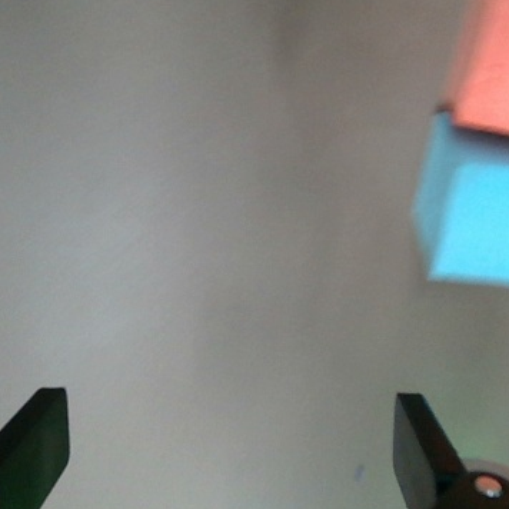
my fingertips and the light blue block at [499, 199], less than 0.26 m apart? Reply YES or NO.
YES.
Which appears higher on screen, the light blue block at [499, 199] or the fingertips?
The light blue block at [499, 199].
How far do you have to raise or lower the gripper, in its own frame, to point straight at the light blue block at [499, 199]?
Up: 0.060 m.
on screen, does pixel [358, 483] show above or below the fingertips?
Below.
